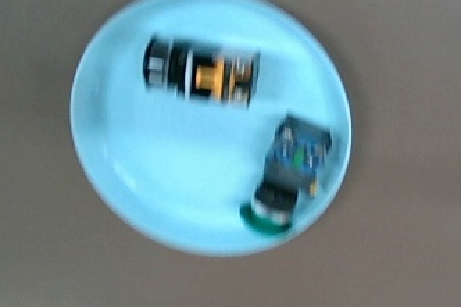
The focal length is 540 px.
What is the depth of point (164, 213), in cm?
39.0
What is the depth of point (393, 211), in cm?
39.0
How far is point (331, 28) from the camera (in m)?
0.342
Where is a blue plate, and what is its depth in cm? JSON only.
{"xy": [177, 164], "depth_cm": 38.0}
